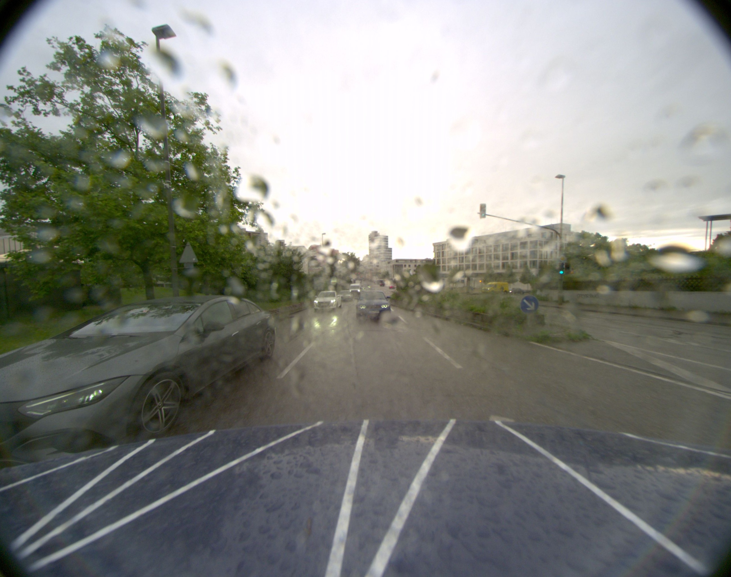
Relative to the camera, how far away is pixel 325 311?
18.5m

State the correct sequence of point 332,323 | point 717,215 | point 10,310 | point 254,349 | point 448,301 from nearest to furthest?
point 254,349, point 332,323, point 448,301, point 10,310, point 717,215

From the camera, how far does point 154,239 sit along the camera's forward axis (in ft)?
40.1

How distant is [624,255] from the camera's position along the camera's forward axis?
42356 mm

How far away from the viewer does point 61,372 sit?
2518 millimetres

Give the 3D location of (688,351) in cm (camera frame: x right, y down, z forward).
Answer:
(765, 144, 610)

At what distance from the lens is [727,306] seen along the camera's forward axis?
10.9 meters

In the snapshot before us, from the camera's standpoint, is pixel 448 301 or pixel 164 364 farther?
pixel 448 301

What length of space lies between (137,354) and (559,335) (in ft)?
29.8

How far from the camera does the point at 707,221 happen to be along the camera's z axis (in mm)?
55785

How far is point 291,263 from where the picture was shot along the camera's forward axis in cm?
2401

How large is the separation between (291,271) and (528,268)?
7243 centimetres

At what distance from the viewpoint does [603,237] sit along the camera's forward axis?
1675 inches

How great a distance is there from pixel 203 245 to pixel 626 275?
2745cm

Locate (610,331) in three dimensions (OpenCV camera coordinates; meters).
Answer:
(8.28, 1.35, 8.72)

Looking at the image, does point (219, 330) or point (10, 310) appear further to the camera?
point (10, 310)

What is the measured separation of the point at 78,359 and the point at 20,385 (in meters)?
0.60

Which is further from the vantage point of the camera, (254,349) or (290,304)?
(290,304)

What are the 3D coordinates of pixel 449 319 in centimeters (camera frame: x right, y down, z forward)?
(378, 126, 1172)

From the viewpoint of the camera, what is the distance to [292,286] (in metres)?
25.8

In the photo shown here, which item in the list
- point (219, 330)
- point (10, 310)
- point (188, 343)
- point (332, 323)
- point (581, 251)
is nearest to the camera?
point (188, 343)

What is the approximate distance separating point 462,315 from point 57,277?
15.5 m

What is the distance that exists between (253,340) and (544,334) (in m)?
7.82
